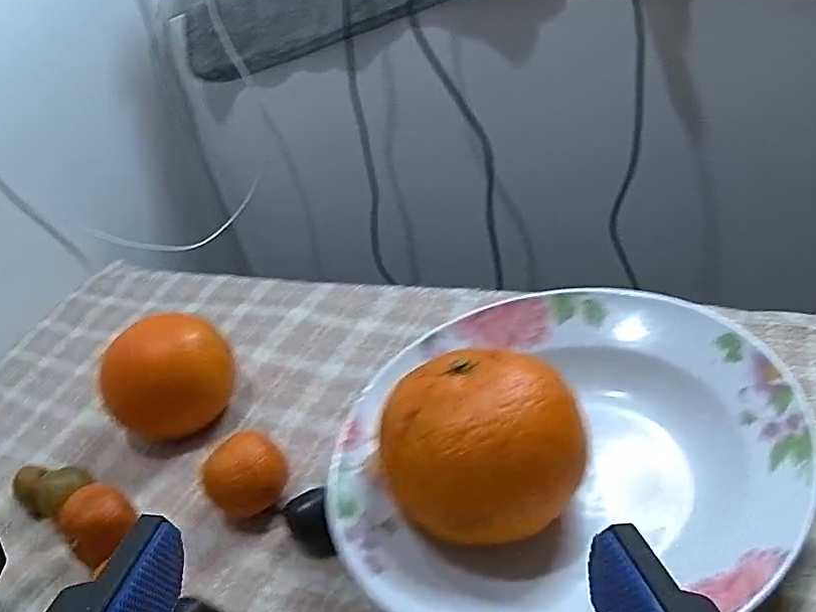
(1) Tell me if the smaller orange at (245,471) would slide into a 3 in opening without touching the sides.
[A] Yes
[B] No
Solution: A
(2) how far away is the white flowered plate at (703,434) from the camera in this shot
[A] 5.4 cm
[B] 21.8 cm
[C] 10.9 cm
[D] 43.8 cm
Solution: B
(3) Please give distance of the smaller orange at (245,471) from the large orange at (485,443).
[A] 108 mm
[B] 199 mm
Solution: A
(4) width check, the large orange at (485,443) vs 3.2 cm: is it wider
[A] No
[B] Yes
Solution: B
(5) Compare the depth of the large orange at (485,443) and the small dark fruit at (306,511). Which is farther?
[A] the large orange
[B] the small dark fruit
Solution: B
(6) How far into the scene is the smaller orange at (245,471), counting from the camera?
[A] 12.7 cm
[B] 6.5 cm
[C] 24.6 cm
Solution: C
